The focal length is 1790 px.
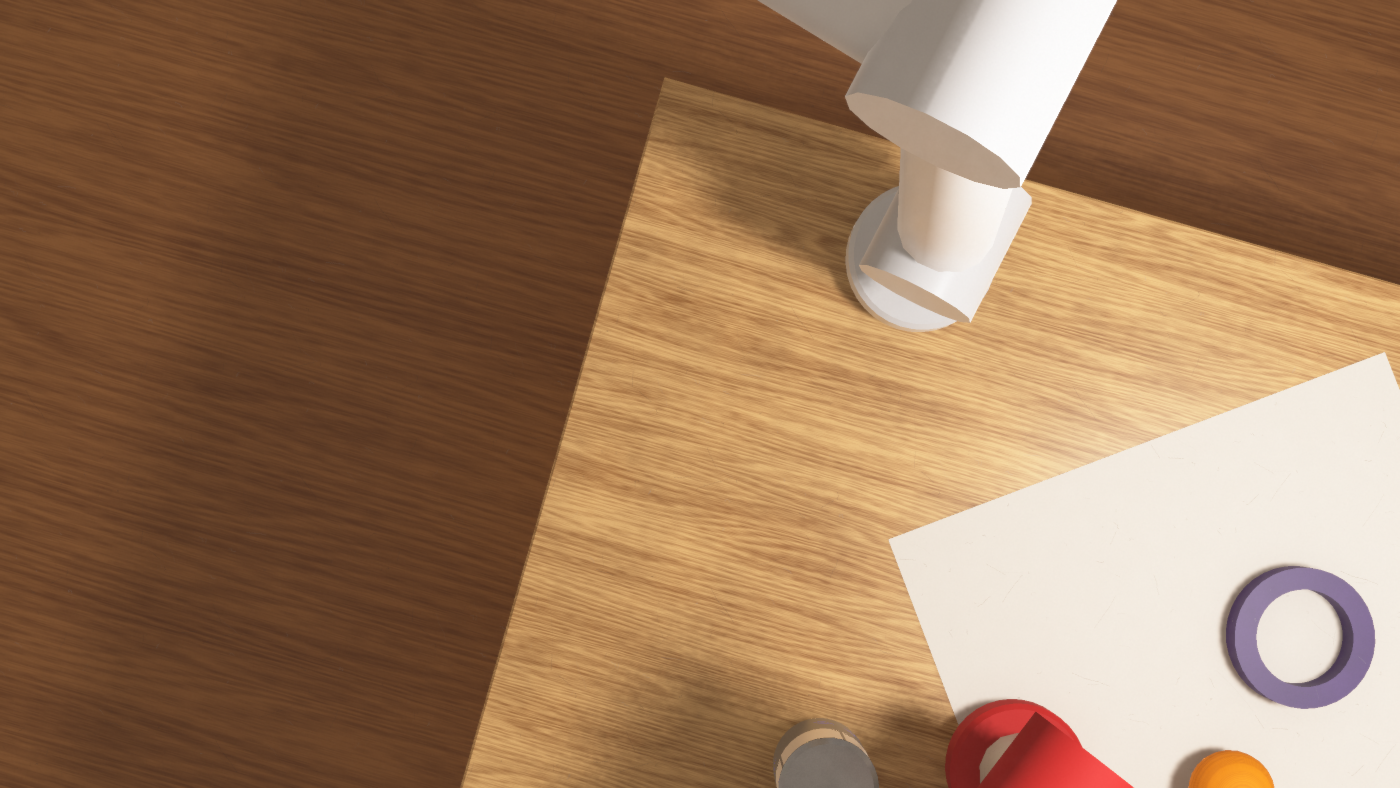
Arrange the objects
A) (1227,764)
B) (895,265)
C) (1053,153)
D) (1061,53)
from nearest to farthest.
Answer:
(1061,53) → (895,265) → (1227,764) → (1053,153)

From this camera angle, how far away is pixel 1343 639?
1.424 m

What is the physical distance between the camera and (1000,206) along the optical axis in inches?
41.65

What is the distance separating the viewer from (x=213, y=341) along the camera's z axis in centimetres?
211.0

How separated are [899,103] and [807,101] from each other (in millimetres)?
1368

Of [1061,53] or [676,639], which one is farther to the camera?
[676,639]

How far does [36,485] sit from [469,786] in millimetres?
927

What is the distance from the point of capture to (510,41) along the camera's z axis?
212.3cm

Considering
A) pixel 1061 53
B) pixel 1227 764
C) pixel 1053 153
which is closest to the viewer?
pixel 1061 53

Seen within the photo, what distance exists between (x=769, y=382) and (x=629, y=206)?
0.181 metres

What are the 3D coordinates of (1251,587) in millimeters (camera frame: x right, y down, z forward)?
(435, 153, 1413)

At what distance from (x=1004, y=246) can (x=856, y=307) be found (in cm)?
20.5

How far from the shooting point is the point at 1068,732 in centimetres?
138.9

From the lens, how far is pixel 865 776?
51.73 inches

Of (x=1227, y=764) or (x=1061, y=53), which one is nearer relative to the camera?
(x=1061, y=53)

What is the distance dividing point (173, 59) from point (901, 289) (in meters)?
1.181

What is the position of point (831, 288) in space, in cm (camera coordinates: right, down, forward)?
(10.5, -8.5, 143.8)

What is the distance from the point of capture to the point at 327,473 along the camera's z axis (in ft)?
6.902

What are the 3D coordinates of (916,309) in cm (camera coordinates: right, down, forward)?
(16.9, -6.6, 140.2)

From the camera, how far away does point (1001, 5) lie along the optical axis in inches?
30.19

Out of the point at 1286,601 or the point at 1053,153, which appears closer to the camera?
the point at 1286,601

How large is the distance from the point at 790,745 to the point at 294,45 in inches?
45.82

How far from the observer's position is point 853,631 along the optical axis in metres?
1.428
